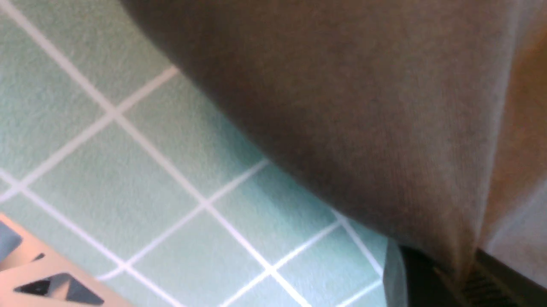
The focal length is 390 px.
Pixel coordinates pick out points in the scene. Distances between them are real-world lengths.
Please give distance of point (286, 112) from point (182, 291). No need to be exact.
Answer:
9 centimeters
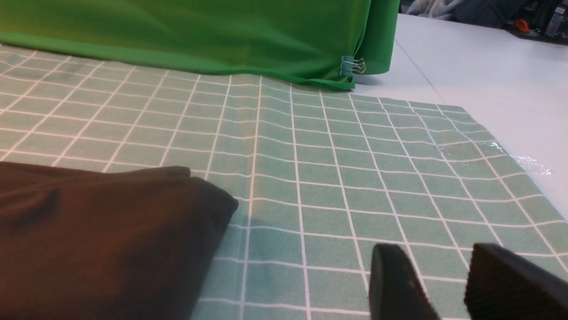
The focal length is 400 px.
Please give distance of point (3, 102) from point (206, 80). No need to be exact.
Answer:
26 centimeters
